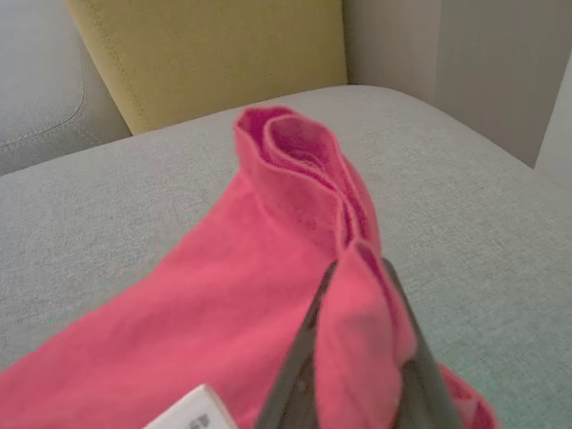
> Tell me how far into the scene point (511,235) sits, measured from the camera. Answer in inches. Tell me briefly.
From where the picture was taken, point (511,235) is about 7.8 inches away.
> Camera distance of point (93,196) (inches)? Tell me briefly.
Point (93,196) appears at a camera distance of 11.5 inches.
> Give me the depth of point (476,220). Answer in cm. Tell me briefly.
In camera coordinates, point (476,220) has a depth of 21.1 centimetres.
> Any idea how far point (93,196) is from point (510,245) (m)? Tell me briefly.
As the crow flies, point (93,196) to point (510,245) is 0.276 metres.
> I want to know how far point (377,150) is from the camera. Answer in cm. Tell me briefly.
Point (377,150) is at a depth of 28.6 centimetres.
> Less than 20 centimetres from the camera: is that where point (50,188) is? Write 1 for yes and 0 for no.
0
